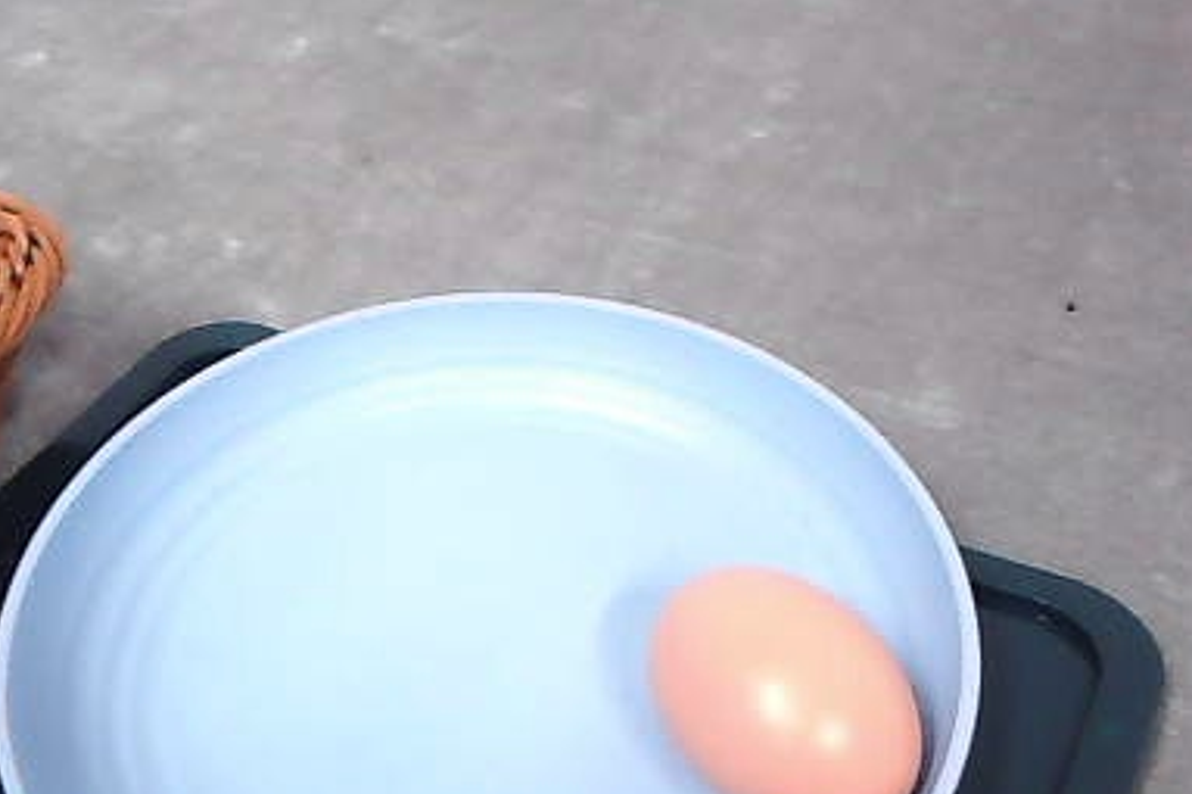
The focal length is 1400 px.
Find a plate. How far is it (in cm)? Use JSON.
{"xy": [328, 614], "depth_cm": 31.7}
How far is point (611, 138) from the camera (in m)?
0.463
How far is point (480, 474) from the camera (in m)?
0.340
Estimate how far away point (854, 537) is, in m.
0.304
